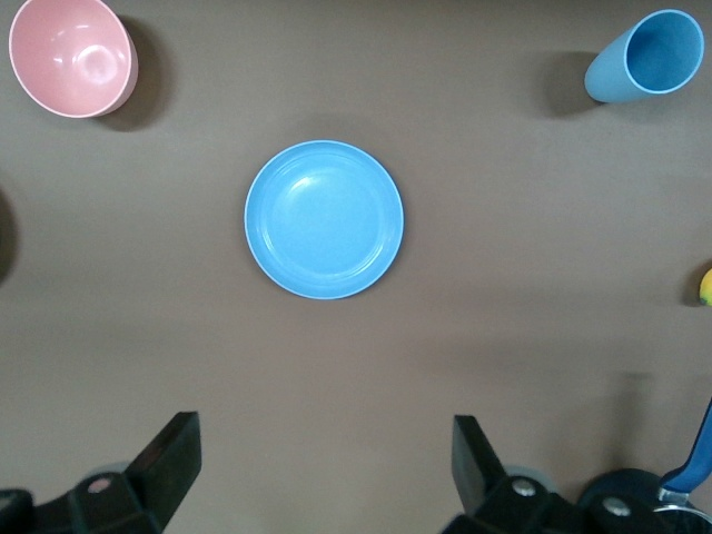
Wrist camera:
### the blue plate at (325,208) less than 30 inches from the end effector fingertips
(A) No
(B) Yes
(B) Yes

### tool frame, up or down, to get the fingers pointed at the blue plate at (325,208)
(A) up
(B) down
(A) up

